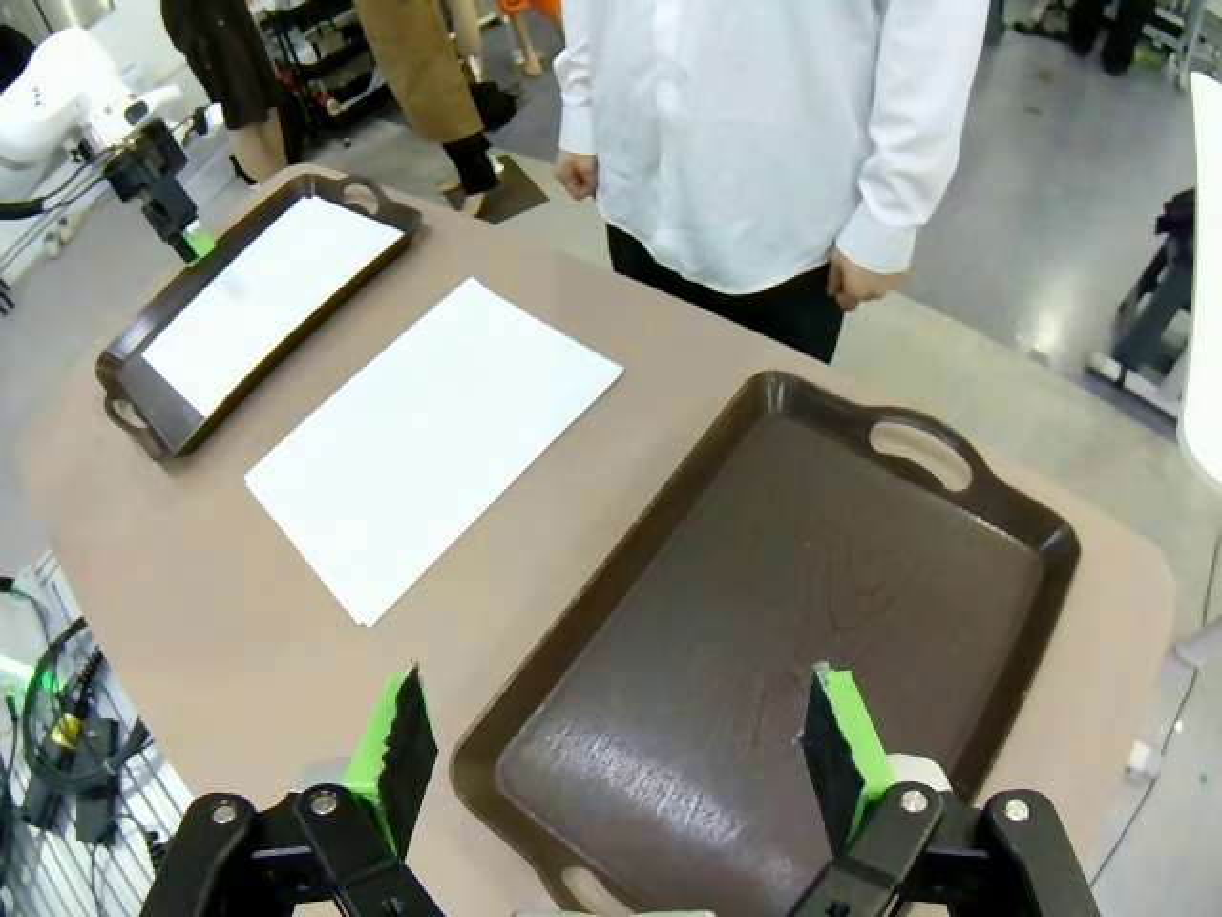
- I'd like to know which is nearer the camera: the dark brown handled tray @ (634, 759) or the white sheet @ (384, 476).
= dark brown handled tray
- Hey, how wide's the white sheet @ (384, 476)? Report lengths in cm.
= 30.7
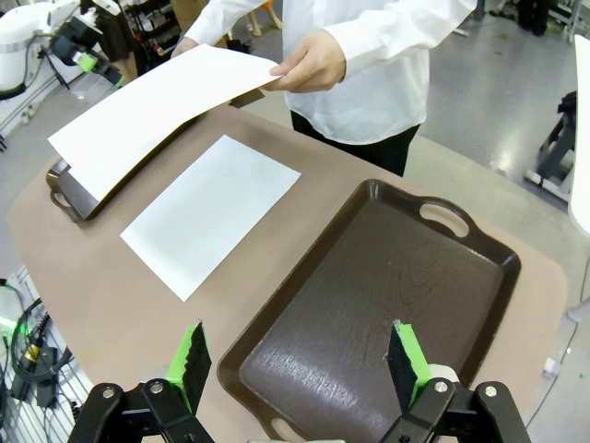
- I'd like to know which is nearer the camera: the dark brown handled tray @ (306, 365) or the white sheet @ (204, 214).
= dark brown handled tray
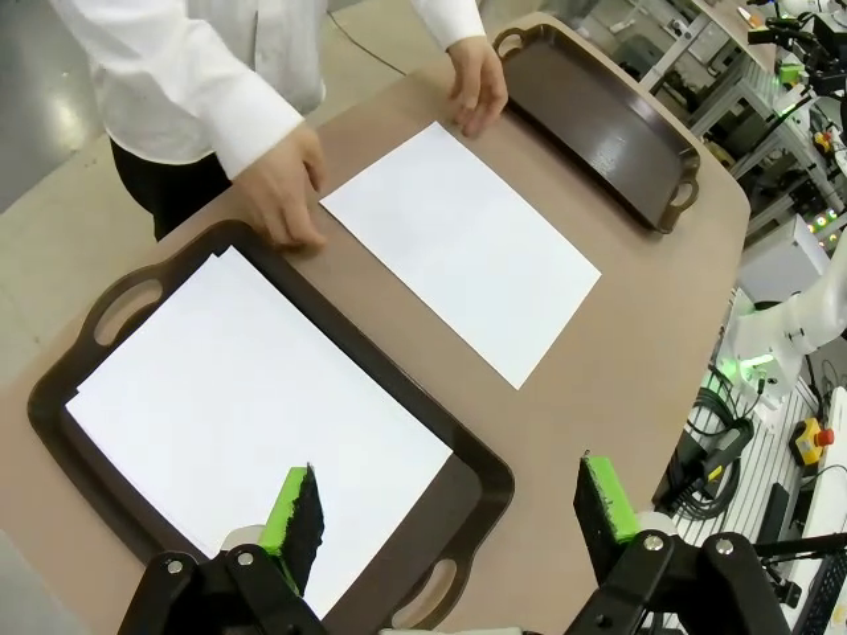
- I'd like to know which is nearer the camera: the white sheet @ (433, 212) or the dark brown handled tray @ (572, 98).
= white sheet
